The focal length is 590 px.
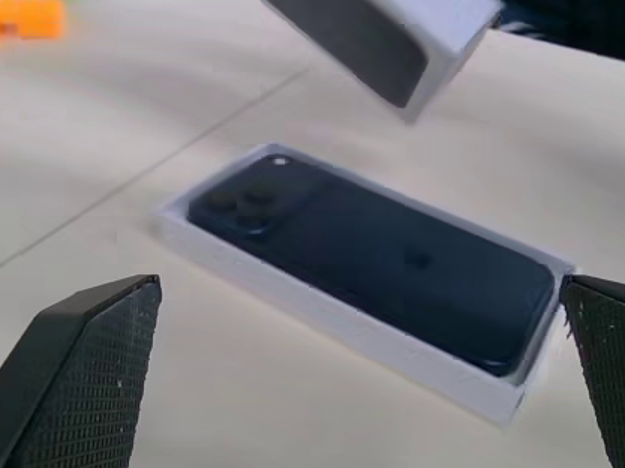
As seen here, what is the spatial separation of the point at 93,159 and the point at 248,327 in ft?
0.493

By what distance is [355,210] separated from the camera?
276 millimetres

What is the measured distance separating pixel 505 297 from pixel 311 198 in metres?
0.099

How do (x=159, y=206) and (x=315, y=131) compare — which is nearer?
(x=159, y=206)

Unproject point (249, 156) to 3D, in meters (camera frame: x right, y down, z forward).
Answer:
(-0.033, -0.040, 0.309)

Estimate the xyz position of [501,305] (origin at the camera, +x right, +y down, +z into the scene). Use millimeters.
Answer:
(75, 28, 235)

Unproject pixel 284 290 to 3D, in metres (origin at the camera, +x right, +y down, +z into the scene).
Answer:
(-0.012, 0.023, 0.245)

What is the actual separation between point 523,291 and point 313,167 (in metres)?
0.120

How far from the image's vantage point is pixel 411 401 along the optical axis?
217 mm

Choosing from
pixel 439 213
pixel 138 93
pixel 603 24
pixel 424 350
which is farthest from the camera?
pixel 603 24

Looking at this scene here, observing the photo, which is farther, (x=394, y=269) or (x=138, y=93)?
(x=138, y=93)

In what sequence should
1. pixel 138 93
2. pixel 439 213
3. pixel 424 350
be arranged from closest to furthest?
pixel 424 350 < pixel 439 213 < pixel 138 93

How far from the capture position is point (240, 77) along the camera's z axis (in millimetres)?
433

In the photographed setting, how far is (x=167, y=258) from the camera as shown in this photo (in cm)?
26.7

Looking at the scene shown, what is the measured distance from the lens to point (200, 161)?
1.102 ft

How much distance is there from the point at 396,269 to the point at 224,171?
102 millimetres

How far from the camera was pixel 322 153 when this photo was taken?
0.353m

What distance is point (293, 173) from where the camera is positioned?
297mm

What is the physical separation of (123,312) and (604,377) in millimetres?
73

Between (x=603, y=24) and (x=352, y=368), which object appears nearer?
(x=352, y=368)

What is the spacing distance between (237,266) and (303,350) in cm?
5.0

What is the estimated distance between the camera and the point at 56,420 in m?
0.064

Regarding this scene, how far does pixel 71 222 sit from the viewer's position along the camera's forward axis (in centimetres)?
28.1
